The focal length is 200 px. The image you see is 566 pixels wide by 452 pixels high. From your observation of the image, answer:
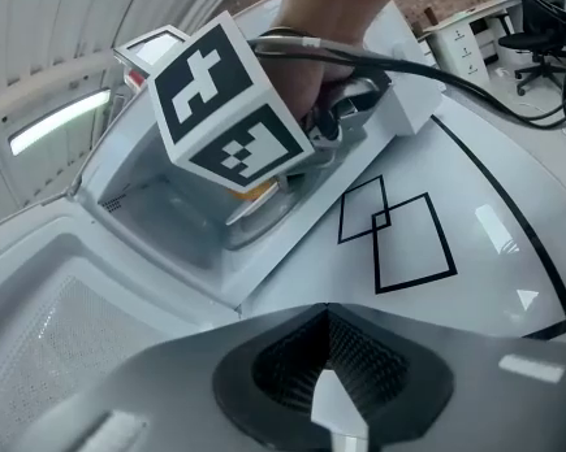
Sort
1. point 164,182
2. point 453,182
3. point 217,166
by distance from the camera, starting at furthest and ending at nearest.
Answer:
point 164,182 → point 453,182 → point 217,166

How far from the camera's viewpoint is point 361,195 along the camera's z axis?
23.8 cm

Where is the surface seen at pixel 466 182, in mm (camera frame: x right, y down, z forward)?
(170, -40, 132)

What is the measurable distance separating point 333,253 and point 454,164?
0.548ft

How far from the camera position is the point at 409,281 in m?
0.132

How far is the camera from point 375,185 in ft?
0.749

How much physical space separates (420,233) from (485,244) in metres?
0.056

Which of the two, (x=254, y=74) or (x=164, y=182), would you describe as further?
(x=164, y=182)

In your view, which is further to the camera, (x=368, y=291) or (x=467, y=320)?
(x=368, y=291)

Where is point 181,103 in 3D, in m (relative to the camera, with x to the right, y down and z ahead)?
(-0.055, -0.061, 0.089)

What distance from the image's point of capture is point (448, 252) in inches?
4.68

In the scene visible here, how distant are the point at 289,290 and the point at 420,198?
17.8cm

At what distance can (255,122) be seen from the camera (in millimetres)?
89

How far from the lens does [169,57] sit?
8.8 cm

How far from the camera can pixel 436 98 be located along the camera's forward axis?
0.179 m

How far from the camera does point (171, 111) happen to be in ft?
0.302

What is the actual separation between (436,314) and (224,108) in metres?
0.176

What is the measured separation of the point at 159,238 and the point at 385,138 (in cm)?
32.1

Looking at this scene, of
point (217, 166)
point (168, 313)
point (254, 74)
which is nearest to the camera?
point (254, 74)

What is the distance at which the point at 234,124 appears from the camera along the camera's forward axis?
8.7cm

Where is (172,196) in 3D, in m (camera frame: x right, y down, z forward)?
(-0.226, -0.056, 0.388)

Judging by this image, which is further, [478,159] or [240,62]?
[478,159]

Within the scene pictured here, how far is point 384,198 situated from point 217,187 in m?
0.358
